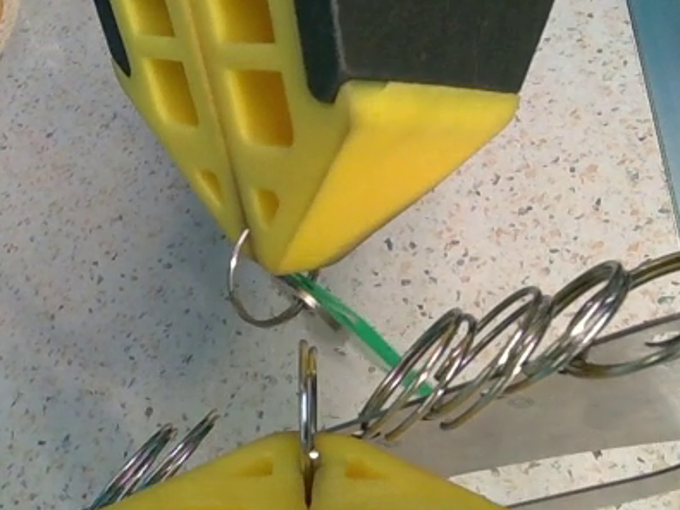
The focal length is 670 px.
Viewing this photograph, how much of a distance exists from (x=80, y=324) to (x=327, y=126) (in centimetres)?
24.0

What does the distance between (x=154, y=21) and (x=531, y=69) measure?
21.3 cm

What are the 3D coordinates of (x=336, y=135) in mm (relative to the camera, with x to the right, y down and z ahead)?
(0, -13, 74)

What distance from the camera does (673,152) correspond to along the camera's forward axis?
0.795 feet

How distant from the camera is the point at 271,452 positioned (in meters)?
0.08

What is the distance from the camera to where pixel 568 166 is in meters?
0.25

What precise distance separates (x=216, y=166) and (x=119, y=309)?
0.673 feet

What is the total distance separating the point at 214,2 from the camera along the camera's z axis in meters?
0.08

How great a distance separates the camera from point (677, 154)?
241 millimetres

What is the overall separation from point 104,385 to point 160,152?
116 mm

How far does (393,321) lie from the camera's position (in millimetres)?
239

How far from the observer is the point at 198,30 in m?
0.08

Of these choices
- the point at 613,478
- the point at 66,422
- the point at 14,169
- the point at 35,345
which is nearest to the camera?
the point at 613,478

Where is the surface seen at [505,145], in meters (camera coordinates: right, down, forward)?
(0.063, -0.042, 0.259)

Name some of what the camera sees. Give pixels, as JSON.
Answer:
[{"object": "green-tagged key", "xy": [345, 319]}, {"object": "small ring", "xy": [264, 298]}]

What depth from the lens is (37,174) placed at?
1.116 feet

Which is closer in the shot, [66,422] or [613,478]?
[613,478]

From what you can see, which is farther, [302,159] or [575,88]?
[575,88]
